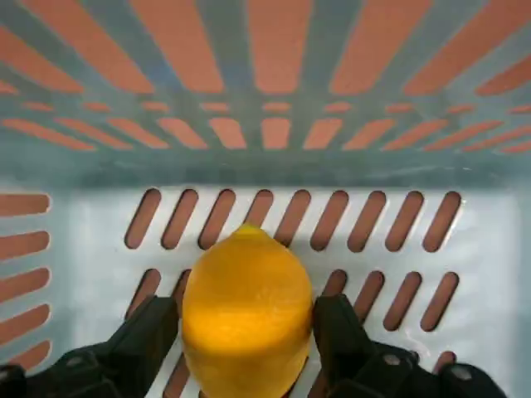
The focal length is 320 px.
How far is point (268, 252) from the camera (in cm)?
13.9
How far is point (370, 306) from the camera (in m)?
0.19
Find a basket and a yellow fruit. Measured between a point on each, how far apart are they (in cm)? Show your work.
Basket: pixel (358, 128), depth ≈ 12.4 cm
Yellow fruit: pixel (247, 298), depth ≈ 12.3 cm
Gap across the image ≈ 7.9 cm
Depth gap = 12.4 − 12.3 = 0.1 cm
Distance = √(gap across the image² + depth gap²) = √(7.9² + 0.1²) = 7.9 cm
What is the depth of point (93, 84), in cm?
8.4
